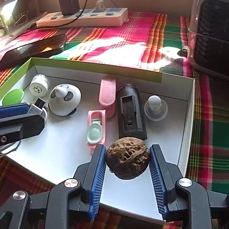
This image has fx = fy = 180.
Operator: I'm curious how wide the brown walnut @ (128,161) is. Give it in mm.
Robot: roughly 29 mm
